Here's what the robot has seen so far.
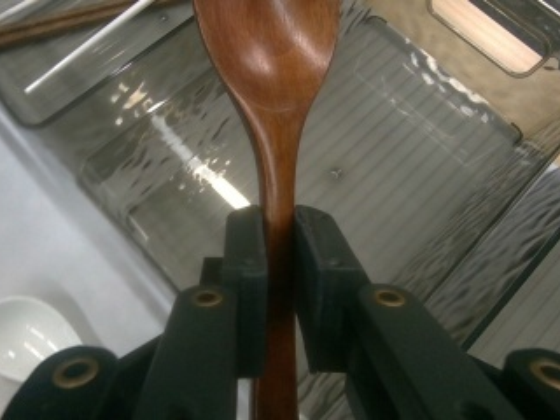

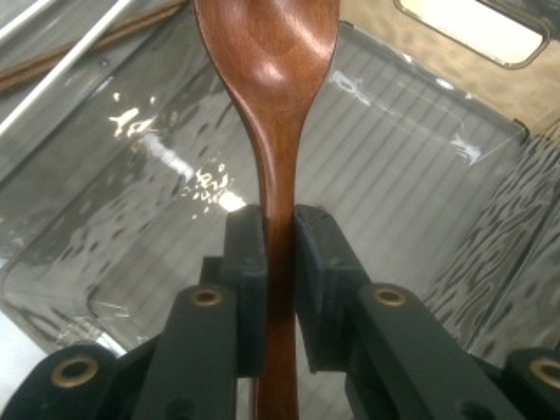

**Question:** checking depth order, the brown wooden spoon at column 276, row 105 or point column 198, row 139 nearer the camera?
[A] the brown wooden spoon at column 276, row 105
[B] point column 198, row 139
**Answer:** A

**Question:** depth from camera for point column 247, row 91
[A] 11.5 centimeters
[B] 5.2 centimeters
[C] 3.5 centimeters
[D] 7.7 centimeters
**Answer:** D

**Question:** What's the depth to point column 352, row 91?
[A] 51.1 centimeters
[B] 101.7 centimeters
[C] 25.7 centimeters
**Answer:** C

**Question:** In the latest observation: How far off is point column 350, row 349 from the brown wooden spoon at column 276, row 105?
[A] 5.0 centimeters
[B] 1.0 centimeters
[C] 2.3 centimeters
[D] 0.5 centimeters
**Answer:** A

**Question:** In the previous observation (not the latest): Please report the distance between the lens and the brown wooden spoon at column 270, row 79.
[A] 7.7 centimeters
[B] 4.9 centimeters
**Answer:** A

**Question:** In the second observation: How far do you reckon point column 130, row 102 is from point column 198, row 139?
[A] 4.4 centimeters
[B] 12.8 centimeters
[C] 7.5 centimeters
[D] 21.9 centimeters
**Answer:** A

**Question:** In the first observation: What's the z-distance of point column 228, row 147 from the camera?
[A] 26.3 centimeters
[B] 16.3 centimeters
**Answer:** A

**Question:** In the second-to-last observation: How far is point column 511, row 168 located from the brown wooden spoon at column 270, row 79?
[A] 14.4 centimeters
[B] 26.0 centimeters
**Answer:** B

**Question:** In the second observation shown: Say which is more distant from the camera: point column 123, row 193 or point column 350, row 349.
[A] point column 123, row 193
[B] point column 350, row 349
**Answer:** A

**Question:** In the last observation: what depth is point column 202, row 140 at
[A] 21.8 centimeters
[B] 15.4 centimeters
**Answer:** A

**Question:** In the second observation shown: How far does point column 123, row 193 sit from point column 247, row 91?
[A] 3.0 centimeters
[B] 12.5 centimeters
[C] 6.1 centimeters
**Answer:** B

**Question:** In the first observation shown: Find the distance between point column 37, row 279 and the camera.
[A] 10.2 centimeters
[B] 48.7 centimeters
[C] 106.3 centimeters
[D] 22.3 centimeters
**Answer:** D

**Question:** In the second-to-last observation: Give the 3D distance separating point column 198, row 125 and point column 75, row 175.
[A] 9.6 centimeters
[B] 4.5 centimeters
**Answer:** A

